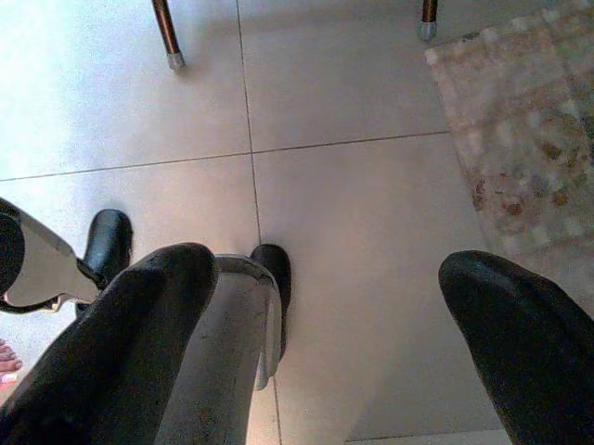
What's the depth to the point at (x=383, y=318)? 60.5 centimetres
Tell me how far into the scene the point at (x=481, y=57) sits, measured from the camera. 61.2 centimetres
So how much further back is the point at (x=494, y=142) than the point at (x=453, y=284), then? 51.6 centimetres
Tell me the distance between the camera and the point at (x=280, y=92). 61.8 centimetres
